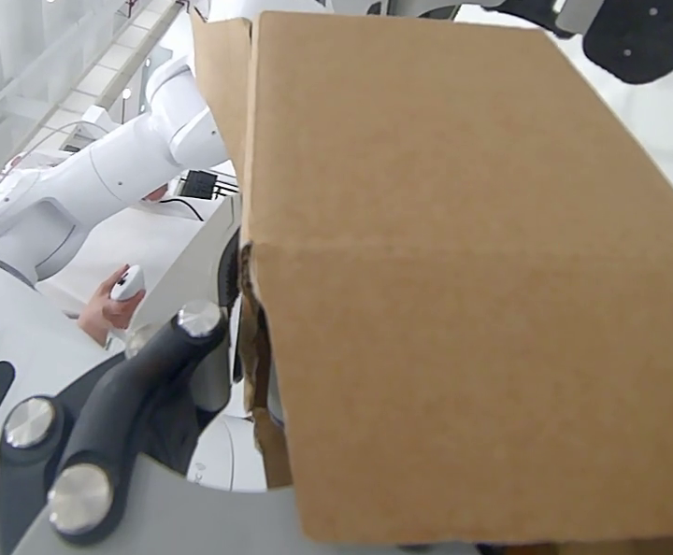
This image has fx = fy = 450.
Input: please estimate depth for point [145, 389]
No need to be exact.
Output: 3 inches
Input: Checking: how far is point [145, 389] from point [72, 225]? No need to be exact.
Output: 22 inches
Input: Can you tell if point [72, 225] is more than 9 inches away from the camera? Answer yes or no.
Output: yes
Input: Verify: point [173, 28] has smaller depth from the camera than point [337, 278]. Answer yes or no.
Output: no
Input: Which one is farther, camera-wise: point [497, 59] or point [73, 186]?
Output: point [73, 186]
